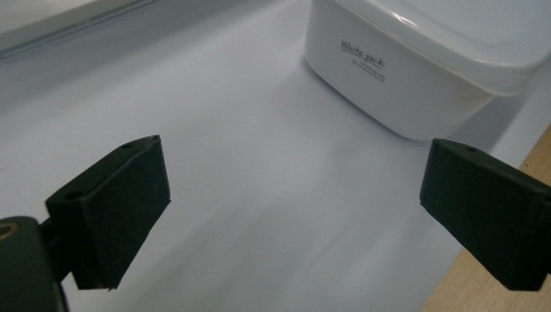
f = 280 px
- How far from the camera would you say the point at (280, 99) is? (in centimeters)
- 17.2 cm
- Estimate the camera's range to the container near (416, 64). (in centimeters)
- 12.5 cm
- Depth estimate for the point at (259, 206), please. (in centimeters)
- 13.6 cm
